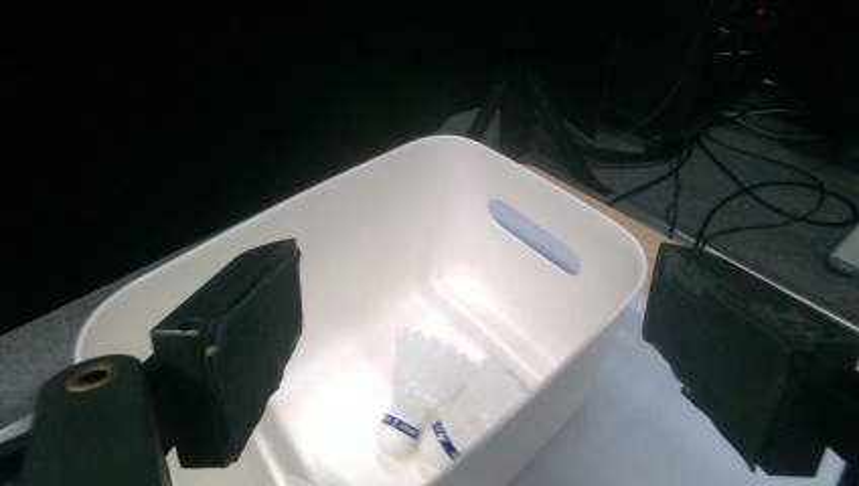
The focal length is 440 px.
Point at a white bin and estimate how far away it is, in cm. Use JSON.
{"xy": [416, 260], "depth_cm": 38.7}
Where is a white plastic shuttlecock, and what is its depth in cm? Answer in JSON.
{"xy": [434, 369], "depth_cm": 34.5}
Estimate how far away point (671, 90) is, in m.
1.263
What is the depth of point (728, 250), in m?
1.224
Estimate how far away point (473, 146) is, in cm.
30.9
